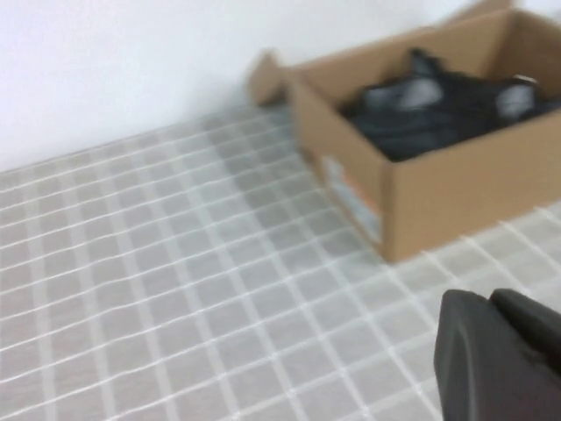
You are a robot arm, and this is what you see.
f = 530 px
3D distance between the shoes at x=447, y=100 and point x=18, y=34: 21 in
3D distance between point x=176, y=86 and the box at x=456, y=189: 18 in
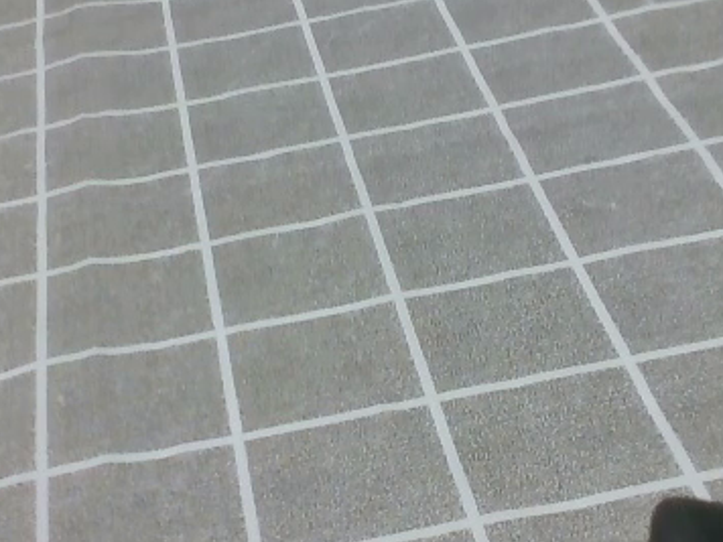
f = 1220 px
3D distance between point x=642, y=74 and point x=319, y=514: 8 in
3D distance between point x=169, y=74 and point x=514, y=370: 7 in
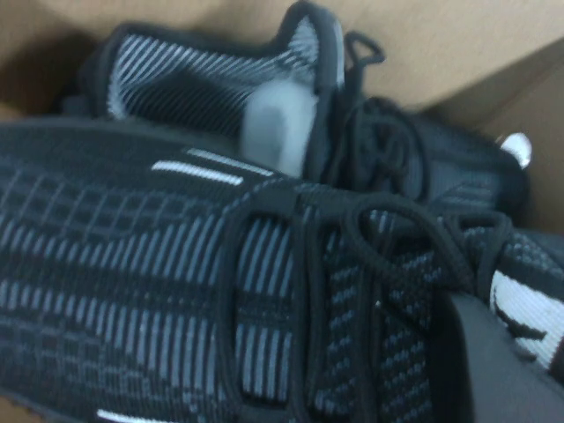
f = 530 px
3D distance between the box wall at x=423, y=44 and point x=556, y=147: 4 in
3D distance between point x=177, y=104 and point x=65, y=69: 2 in
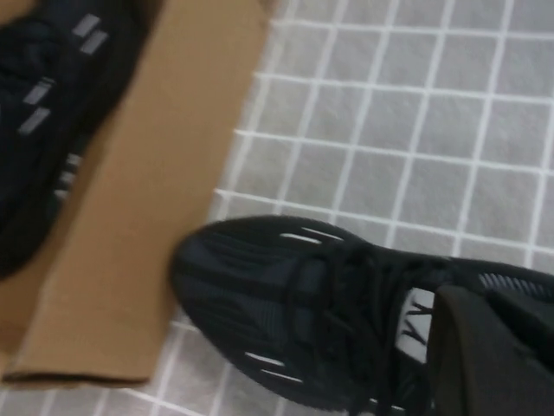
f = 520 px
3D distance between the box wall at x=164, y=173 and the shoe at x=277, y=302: 4 in
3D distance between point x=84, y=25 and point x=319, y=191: 8 in
